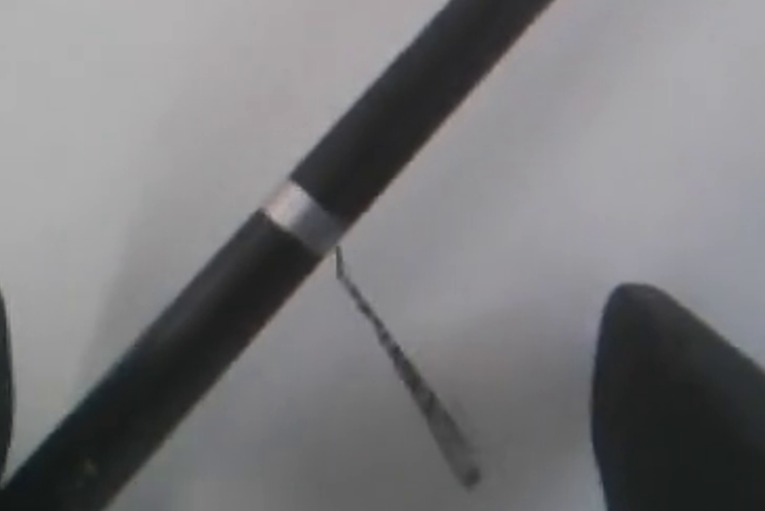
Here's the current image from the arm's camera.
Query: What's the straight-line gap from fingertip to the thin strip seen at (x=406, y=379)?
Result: Estimated at 3.0 cm.
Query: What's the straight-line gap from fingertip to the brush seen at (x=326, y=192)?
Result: Estimated at 2.9 cm.
